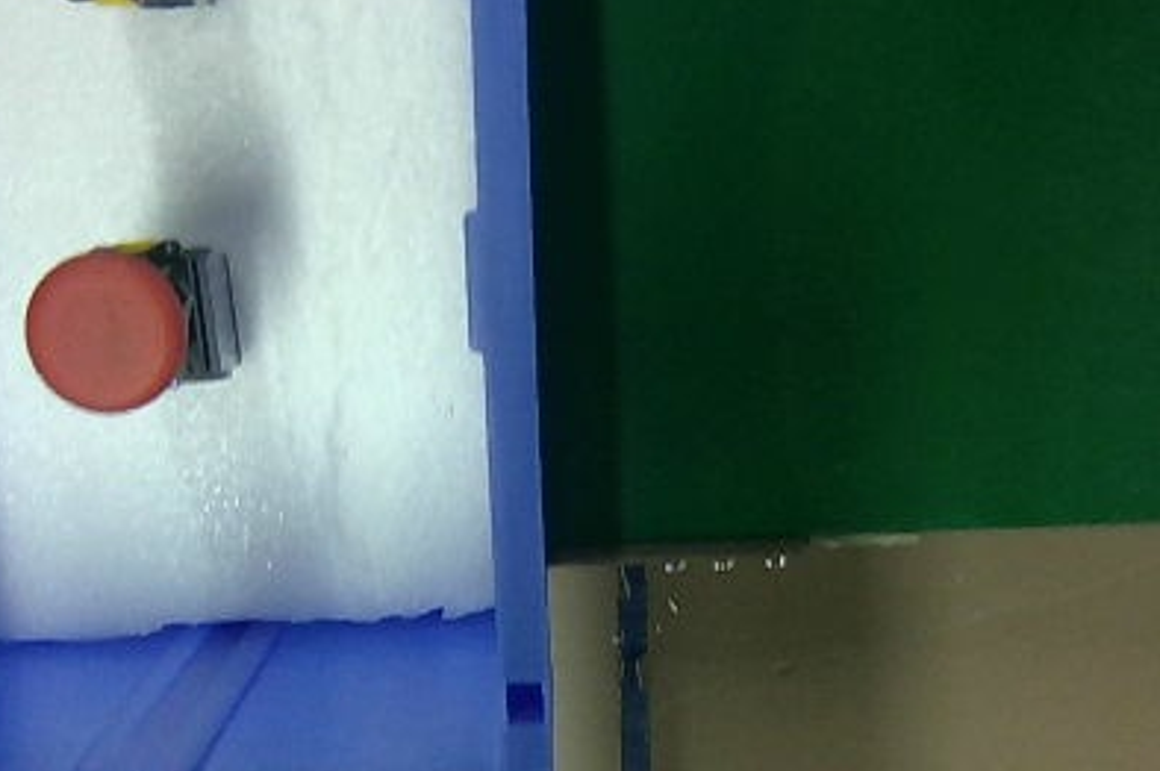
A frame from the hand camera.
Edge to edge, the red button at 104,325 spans 3.7 cm.
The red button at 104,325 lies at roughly 32.6 cm from the camera.
